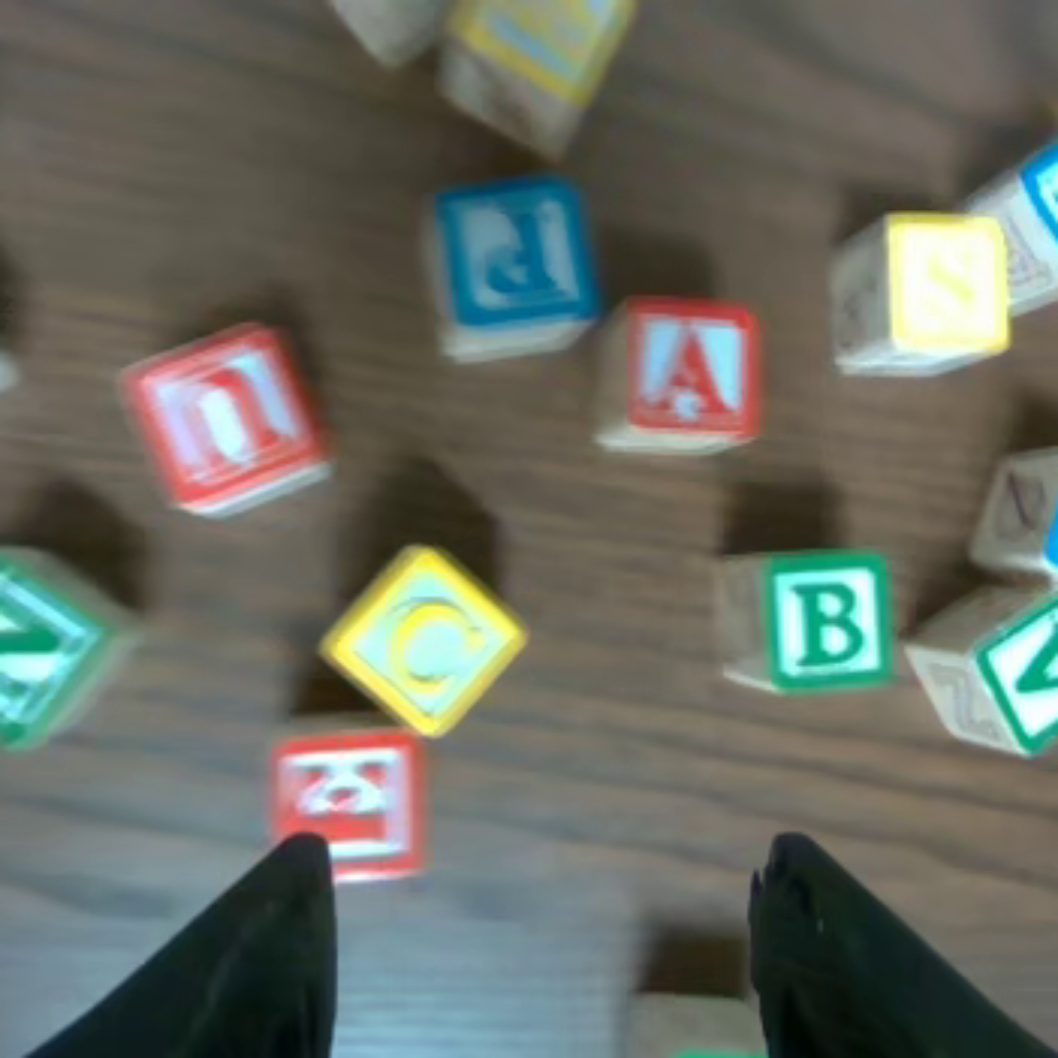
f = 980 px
| depth to the red-edged block located at (218, 405) | 0.20 m |
| the red-edged block located at (218, 405) grip opening | 0.03 m |
